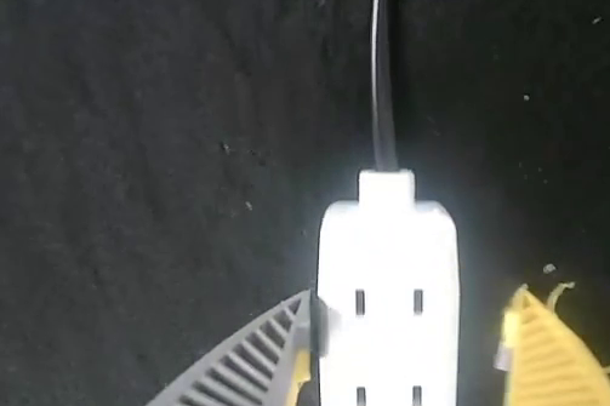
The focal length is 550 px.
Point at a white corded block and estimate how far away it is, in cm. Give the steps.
Pixel: (389, 291)
Opposite edges: (321, 302), (459, 302)
Apparent span = 459 − 321 = 138 px
Actual span ≈ 3.0 cm
Distance from the camera = focal length × actual span ÷ apparent span = 550 × 3.0 ÷ 138 = 12.0 cm
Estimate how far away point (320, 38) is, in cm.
12.0
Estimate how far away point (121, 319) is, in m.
0.140
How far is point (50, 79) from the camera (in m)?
0.124
